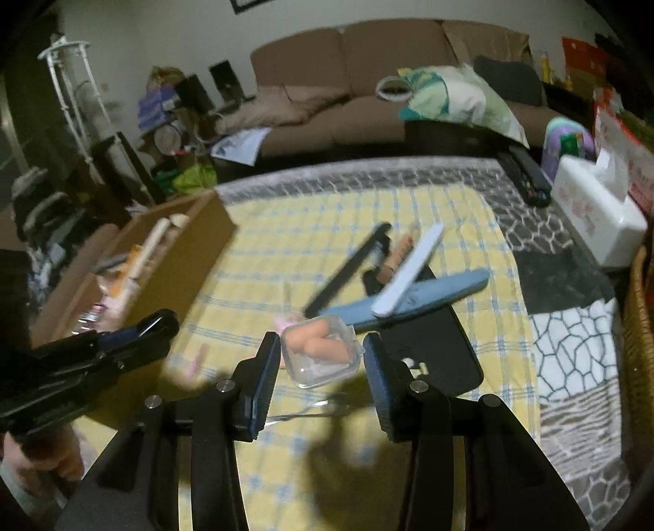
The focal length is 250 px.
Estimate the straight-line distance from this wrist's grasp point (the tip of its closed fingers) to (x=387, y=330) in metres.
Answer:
0.117

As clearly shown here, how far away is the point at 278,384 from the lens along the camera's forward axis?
0.713 feet

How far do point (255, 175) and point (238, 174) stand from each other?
0.320 feet

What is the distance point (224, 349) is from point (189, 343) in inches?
2.19

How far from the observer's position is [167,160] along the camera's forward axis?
1438 mm

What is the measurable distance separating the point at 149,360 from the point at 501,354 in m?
0.279

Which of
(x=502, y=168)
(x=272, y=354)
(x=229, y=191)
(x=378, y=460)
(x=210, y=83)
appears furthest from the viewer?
(x=210, y=83)

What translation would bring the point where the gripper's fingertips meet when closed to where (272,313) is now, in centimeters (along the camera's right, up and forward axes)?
(-5.6, -1.2, 15.0)

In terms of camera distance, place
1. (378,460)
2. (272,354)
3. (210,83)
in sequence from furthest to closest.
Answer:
(210,83)
(378,460)
(272,354)

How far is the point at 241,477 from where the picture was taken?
157mm

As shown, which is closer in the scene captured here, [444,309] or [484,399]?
[484,399]

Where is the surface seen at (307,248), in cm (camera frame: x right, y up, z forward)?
(-1.8, 3.0, 34.0)

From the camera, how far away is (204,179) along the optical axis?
1234mm

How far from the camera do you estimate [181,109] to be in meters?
1.297

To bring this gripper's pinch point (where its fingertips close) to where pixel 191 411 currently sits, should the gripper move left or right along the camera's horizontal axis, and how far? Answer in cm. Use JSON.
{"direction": "left", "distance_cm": 4.4}

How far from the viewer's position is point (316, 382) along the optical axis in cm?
11.1

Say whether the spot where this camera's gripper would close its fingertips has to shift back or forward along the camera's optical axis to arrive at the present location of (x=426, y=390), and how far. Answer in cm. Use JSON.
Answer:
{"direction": "back", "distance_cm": 5.6}

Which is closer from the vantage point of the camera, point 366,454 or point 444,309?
point 366,454

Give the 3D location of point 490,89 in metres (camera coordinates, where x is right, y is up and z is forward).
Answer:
(0.641, 0.685, 0.595)

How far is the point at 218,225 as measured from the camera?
0.366 m

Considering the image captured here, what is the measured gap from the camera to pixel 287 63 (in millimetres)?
1121

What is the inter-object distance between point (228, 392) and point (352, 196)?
14.89 inches

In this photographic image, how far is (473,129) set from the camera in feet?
2.192

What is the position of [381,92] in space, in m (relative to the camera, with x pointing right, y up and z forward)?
(0.265, 0.787, 0.885)

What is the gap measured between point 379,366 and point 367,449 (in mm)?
124

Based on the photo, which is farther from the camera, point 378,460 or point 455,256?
point 455,256

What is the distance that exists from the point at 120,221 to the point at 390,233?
1.071 metres
